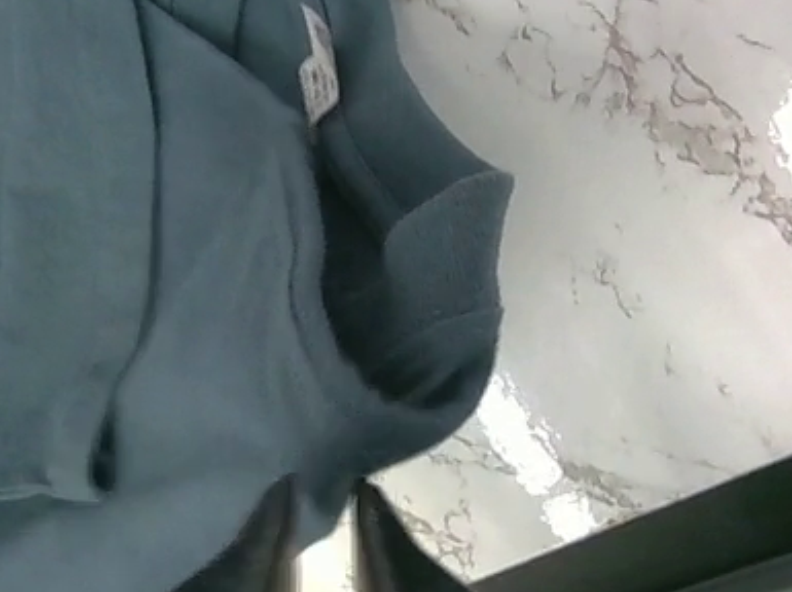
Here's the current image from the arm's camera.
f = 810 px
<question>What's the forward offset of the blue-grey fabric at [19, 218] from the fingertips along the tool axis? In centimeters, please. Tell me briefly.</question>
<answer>Roughly 15.1 centimetres.</answer>
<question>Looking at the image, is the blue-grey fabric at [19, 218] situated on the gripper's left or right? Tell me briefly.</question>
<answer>Left for the blue-grey fabric at [19, 218].</answer>
